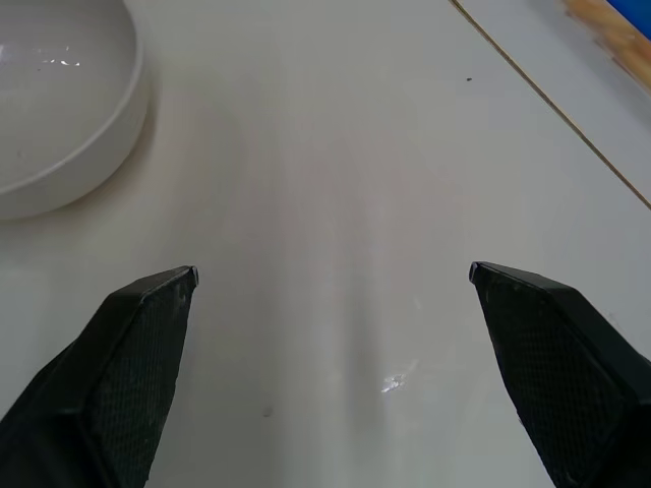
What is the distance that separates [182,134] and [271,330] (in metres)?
0.119

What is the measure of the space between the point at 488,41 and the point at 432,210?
0.140 metres

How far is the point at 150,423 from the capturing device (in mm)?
72

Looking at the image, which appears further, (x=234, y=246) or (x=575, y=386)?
(x=234, y=246)

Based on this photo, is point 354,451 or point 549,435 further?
point 354,451

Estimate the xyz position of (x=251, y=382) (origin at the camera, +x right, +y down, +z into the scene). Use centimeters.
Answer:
(-3.2, 6.5, 18.7)

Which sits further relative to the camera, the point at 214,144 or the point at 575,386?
the point at 214,144

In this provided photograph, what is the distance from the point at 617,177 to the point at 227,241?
0.235m

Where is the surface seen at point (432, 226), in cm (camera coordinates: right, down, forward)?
(6.2, -1.0, 22.1)

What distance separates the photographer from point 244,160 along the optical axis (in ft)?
0.732

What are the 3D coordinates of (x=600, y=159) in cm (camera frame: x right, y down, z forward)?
(17.3, -5.2, 24.5)

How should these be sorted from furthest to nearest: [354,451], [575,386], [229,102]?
[229,102] > [354,451] > [575,386]

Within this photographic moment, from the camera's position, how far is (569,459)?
6.7cm

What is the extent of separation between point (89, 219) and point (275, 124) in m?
0.112

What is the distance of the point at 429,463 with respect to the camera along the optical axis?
0.177 meters

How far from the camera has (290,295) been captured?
0.203 meters

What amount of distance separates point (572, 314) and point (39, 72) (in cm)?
26.2

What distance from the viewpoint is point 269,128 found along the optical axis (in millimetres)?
232

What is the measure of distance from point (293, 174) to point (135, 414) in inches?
6.78

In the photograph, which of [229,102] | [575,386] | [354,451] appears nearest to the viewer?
[575,386]

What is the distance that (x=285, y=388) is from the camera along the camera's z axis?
18.8 cm

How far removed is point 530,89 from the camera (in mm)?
260

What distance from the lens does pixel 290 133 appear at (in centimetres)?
23.3
